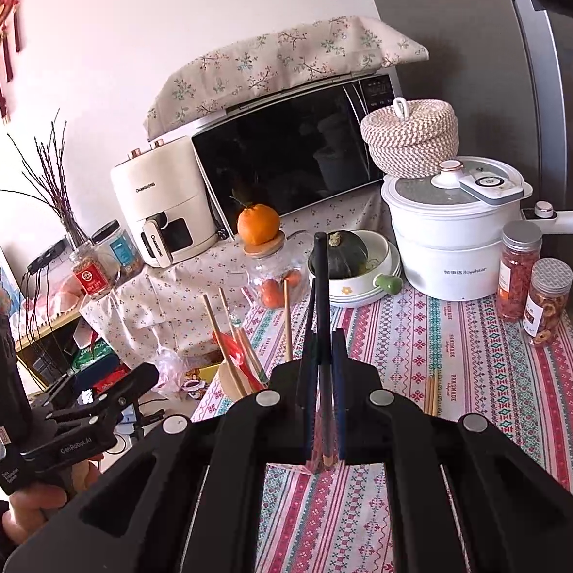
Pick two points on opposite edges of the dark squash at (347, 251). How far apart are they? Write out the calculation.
True size ≈ 8.4 cm
Edge pixels: (347, 230), (348, 277)
Apparent size = √((348 - 347)² + (277 - 230)²) = 47 px
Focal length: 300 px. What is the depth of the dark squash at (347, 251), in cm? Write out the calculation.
Distance from the camera = focal length × true size / apparent size = 300 × 8.4 / 47 = 53.6 cm
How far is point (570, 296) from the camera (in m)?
0.596
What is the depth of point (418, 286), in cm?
48.9
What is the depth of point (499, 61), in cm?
41.5
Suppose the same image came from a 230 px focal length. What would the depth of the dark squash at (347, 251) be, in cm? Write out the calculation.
Distance from the camera = focal length × true size / apparent size = 230 × 8.4 / 47 = 41.1 cm
